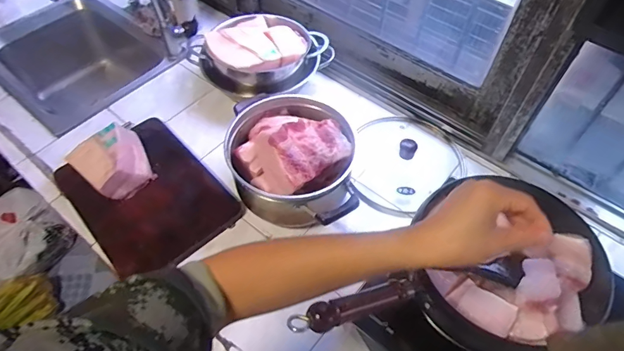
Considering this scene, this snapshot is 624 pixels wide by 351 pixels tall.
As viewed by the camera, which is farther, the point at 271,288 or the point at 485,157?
the point at 485,157

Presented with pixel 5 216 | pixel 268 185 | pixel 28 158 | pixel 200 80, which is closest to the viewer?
pixel 268 185

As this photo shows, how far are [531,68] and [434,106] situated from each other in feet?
0.88

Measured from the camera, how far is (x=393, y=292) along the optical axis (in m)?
0.51

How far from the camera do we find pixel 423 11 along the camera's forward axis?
0.92m

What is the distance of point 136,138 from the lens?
855mm

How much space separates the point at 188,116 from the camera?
3.271 feet

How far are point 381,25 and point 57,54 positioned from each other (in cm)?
97.8

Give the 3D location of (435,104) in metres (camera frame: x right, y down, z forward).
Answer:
(0.294, -0.168, 0.980)

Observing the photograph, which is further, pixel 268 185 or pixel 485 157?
pixel 485 157

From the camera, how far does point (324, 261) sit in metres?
0.39

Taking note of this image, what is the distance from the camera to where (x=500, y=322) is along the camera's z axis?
567 millimetres

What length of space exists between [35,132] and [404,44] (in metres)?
0.89

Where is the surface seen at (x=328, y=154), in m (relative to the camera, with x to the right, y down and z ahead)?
(0.030, -0.039, 0.768)

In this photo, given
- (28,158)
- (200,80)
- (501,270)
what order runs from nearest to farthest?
(501,270) < (28,158) < (200,80)

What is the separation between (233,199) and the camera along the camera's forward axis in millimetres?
833

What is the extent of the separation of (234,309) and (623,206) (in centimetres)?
83.5

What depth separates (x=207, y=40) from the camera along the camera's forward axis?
94.0cm

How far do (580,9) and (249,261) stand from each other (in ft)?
1.97

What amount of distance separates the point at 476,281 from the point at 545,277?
93 mm

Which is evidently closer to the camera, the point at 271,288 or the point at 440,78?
the point at 271,288

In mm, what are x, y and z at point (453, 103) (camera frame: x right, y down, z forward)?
(324, -164, 944)

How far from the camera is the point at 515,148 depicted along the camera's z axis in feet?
2.91
